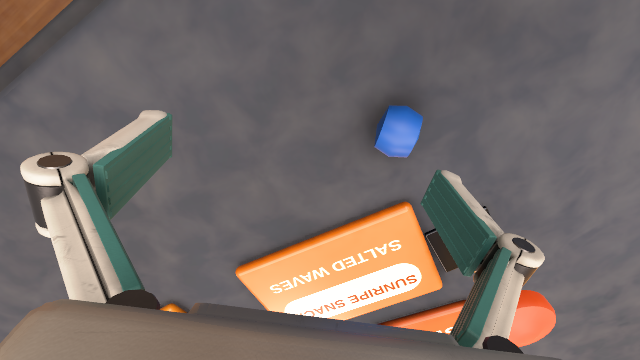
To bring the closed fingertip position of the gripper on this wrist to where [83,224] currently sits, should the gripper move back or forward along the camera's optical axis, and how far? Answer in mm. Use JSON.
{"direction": "back", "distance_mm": 90}

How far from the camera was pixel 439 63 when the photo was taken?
251mm

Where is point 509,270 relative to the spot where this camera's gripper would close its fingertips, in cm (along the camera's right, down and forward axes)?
(7.4, 4.2, -6.2)

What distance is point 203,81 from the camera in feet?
0.83

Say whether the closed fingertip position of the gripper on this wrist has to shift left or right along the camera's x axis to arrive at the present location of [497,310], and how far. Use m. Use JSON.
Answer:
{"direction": "right", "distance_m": 0.059}

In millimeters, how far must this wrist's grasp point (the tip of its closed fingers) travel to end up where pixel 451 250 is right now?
86

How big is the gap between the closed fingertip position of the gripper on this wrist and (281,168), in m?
0.13

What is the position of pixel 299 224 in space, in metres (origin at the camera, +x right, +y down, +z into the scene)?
(-0.022, 0.048, 0.331)

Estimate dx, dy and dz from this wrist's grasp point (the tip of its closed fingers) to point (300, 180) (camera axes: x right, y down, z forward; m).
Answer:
(-0.012, 0.010, 0.131)

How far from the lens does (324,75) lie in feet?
0.83

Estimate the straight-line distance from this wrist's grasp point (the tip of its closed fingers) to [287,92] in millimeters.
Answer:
110

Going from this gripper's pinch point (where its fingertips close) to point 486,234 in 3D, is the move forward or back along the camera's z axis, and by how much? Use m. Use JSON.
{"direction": "back", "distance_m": 0.043}

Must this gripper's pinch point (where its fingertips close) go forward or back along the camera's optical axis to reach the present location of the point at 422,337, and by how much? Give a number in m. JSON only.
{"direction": "back", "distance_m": 0.110}

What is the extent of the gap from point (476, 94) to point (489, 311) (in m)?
0.23

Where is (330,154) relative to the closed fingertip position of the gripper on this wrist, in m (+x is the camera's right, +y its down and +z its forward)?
(0.017, -0.014, 0.118)

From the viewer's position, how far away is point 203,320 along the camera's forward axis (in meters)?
0.05

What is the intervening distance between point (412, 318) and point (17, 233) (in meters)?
0.46

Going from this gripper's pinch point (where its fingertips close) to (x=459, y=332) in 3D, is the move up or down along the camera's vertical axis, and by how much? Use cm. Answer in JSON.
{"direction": "down", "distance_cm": 5.2}

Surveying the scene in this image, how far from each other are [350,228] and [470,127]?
0.15 m

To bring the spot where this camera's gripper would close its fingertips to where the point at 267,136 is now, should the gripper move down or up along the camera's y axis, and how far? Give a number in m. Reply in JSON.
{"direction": "up", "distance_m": 0.029}
